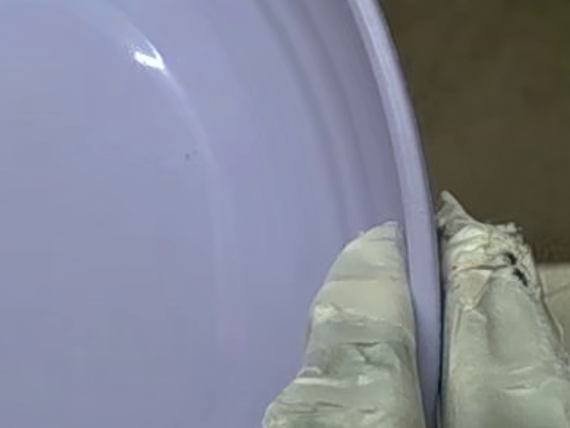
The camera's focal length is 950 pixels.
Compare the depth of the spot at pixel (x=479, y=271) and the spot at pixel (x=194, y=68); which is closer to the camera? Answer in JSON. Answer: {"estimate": "spot at pixel (x=479, y=271)"}
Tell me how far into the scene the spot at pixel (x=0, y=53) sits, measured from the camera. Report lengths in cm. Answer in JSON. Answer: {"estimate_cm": 16.9}
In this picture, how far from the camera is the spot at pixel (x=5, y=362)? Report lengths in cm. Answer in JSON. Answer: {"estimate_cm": 17.0}
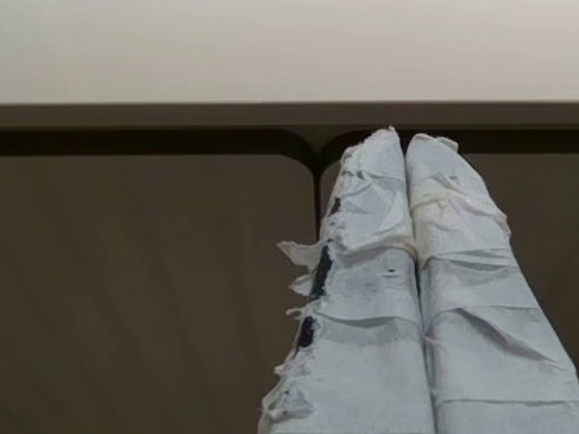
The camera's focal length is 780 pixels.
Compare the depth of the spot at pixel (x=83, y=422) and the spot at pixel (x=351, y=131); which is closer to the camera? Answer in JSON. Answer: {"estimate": "spot at pixel (x=351, y=131)"}
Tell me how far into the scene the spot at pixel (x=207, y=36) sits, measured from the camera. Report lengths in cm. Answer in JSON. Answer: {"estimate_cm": 37.0}
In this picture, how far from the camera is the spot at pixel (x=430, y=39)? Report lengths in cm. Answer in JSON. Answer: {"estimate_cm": 36.3}
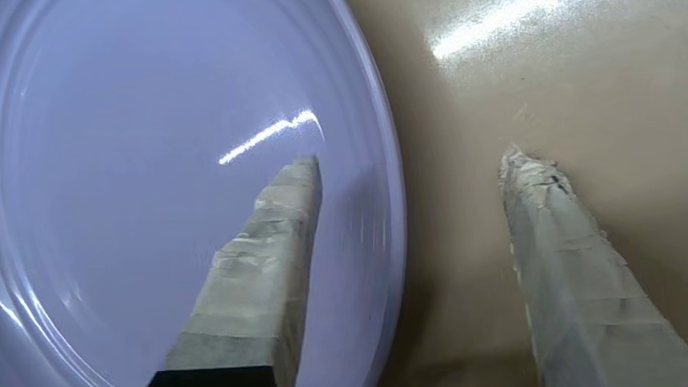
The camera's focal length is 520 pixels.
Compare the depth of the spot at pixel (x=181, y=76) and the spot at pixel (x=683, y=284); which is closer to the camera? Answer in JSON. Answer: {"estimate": "spot at pixel (x=683, y=284)"}
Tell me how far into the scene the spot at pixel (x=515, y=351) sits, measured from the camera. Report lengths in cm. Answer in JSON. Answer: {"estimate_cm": 13.2}
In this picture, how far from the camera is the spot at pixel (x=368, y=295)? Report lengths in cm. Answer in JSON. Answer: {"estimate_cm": 13.6}
